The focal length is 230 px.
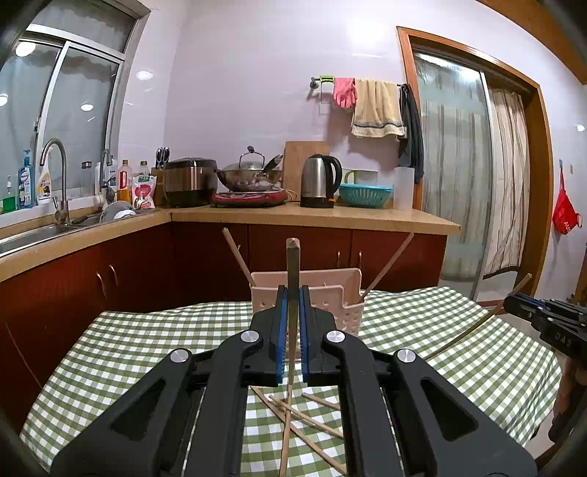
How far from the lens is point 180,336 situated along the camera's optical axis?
0.39 metres

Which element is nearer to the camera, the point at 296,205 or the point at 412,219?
the point at 412,219

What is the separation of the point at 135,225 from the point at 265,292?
24.23 inches

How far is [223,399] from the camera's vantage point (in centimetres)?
4.5

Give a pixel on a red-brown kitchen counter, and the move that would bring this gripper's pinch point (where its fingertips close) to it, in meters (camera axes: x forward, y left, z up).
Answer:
(312, 217), offset (0.612, -0.061, 0.101)

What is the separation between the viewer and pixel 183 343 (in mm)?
366

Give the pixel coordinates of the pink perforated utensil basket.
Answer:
[345,294]

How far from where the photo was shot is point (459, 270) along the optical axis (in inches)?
56.68

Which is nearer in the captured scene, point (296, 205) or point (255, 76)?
point (296, 205)

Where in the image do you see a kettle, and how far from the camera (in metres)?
(319,182), 0.927 metres

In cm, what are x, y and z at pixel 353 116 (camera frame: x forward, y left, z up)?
(108.6, -32.5, 66.4)

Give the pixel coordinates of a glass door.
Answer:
(451, 184)

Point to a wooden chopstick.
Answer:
(292, 264)

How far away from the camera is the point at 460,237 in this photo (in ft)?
4.61

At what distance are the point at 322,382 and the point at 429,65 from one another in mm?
2068

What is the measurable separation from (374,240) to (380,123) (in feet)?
2.41

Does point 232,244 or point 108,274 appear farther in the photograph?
point 108,274

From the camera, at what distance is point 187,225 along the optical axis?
0.85 m

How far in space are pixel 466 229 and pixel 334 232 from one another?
136.1cm

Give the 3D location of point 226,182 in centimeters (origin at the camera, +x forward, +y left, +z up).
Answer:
(98.3, 30.7, 25.0)

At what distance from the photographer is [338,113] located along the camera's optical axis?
1163mm

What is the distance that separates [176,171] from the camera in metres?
0.91
